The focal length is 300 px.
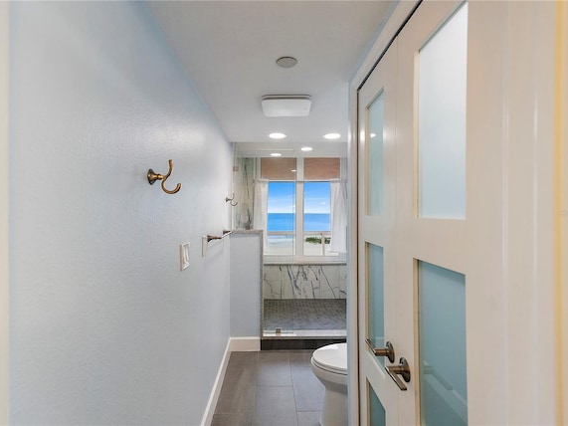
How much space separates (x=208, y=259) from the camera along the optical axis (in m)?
2.10

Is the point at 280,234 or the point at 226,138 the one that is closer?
the point at 226,138

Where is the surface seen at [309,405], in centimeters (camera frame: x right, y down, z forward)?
(19, 142, 225)

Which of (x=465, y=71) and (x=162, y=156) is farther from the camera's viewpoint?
(x=162, y=156)

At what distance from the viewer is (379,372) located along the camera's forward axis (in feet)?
3.86

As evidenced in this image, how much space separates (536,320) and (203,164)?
1.79 metres

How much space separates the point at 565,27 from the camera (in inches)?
17.1

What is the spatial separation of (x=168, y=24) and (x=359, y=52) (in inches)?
30.8

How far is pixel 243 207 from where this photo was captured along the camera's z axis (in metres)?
4.20

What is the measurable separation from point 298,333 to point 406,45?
9.54 feet

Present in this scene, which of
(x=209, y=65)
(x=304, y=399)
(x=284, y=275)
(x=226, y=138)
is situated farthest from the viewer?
(x=284, y=275)

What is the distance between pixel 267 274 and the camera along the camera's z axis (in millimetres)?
4417

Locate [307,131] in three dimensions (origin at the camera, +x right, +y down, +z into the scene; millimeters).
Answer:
(210, -723, 2726)

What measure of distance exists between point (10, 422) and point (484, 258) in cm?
89

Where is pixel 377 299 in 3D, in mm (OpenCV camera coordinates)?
(381, 352, 1255)

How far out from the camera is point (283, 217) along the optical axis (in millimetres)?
4450

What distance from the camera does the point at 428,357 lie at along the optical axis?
2.81 ft

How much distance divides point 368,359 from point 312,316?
8.38 feet

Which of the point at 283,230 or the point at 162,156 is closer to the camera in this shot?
the point at 162,156

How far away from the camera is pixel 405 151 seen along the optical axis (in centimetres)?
93

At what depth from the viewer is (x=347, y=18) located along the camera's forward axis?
1096mm

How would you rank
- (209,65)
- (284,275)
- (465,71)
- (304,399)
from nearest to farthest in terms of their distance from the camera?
1. (465,71)
2. (209,65)
3. (304,399)
4. (284,275)

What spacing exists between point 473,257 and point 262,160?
3.88m
